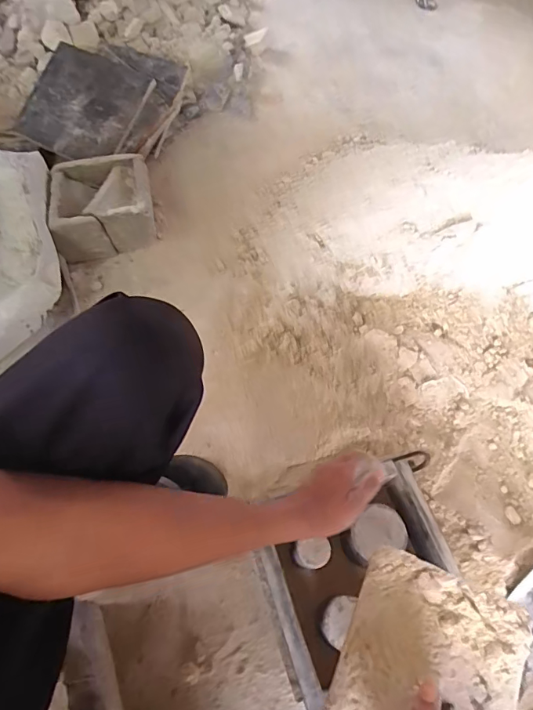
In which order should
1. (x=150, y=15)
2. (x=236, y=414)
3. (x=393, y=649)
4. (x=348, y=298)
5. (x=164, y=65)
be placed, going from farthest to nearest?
(x=150, y=15), (x=164, y=65), (x=348, y=298), (x=236, y=414), (x=393, y=649)

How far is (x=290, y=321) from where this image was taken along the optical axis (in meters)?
0.86

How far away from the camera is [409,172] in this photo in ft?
2.83

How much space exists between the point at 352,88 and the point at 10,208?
96.5 centimetres

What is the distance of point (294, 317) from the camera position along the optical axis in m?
0.86

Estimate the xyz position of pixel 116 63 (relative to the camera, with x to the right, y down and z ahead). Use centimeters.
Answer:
(-33.7, -65.4, 101.7)

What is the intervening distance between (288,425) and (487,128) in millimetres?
1086

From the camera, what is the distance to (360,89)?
4.195 feet

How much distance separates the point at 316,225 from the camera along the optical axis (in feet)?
2.96

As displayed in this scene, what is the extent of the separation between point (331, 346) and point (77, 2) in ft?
3.72

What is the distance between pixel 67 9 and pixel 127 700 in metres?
1.47

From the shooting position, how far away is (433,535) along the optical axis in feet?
1.95

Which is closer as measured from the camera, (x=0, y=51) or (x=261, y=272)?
(x=261, y=272)

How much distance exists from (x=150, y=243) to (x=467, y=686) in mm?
869

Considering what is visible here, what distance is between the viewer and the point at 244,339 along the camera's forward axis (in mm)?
850

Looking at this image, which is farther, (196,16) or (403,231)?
(196,16)

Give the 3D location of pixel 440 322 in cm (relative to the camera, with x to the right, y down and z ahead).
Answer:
(32.4, -6.0, 84.1)

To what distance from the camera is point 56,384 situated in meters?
0.30

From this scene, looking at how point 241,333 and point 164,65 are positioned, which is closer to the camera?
point 241,333

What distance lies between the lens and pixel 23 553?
27.7cm

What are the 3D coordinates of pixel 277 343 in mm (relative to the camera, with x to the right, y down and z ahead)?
(20, -21, 846)

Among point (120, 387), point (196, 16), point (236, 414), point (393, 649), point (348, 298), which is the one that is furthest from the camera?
point (196, 16)

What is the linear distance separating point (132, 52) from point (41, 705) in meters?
1.24
